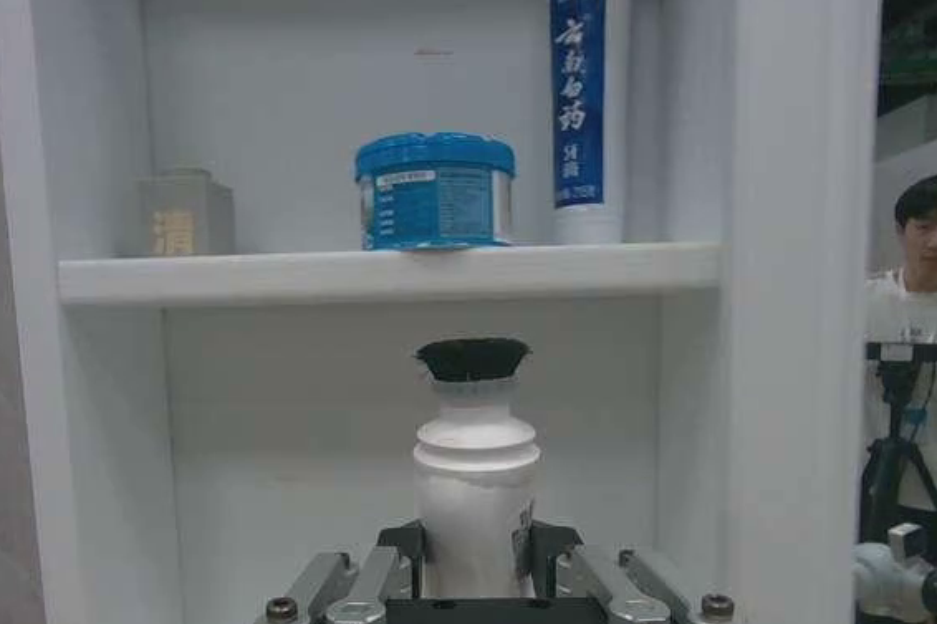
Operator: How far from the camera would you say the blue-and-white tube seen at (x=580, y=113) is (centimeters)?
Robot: Roughly 30.3 centimeters.
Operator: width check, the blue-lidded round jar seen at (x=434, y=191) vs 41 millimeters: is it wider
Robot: Yep.
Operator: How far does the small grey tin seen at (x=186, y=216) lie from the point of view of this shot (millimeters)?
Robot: Roughly 288 millimeters.
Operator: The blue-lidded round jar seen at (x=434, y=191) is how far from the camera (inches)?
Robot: Roughly 9.7 inches.
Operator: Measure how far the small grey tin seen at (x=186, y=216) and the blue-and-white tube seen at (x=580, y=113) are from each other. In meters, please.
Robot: Roughly 0.185 meters.
